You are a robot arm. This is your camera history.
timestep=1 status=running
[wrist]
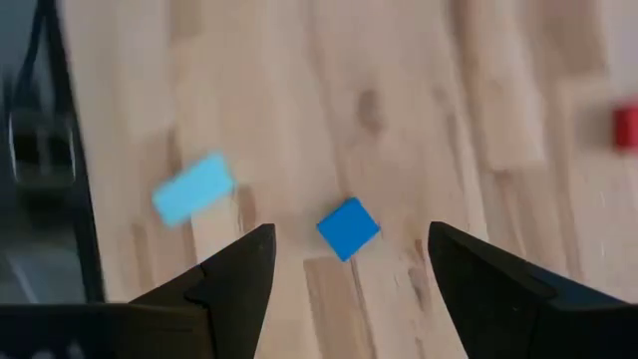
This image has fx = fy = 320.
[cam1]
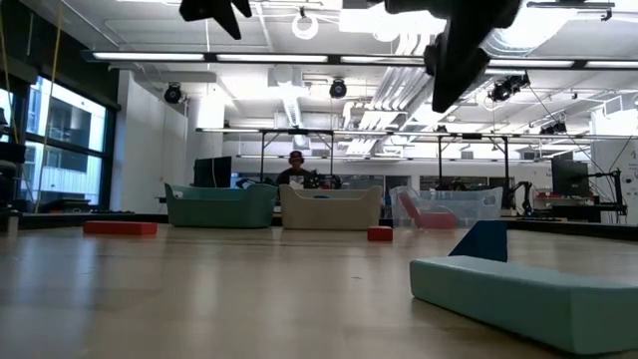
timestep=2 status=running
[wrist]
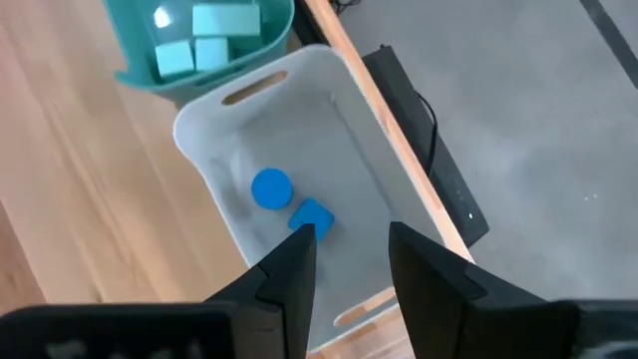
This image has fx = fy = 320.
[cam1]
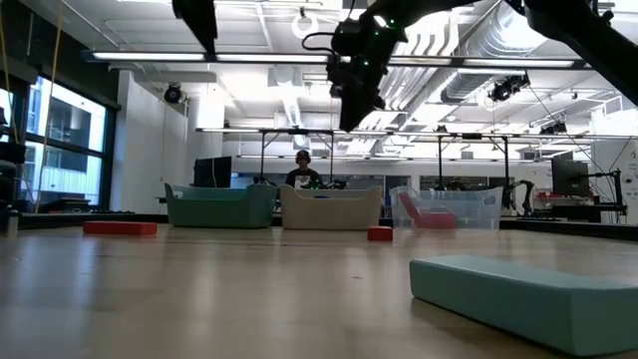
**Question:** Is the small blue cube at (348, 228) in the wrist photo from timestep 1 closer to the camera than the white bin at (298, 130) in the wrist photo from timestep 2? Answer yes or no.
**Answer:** yes

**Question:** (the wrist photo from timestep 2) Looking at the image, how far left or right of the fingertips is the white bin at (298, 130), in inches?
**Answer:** 1.5 left

